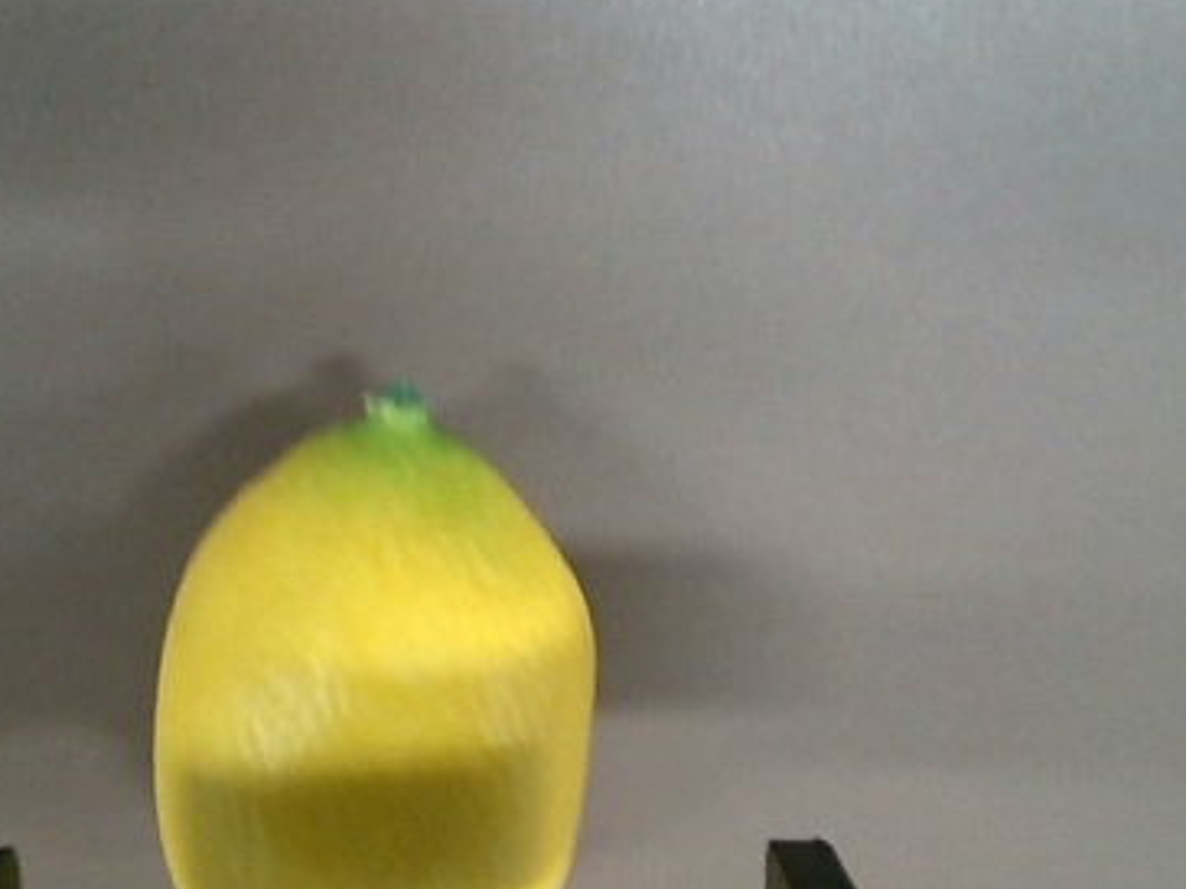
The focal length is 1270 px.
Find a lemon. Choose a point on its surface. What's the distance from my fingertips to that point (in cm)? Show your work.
Where the fingertips would meet: at (396, 861), depth ≈ 16.4 cm
Lemon: at (376, 705), depth ≈ 15.2 cm
Ahead = object depth − fingertip depth = 15.2 − 16.4 = -1.2 cm
Right of the fingertips ≈ -0.2 cm
Down from the fingertips ≈ -2.3 cm
Total distance = √(ahead² + right² + down²) = √((-1.2)² + (-0.2)² + (-2.3)²) = 2.6 cm
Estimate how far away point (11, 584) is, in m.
0.204
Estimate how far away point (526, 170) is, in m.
0.184
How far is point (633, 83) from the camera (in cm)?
18.1
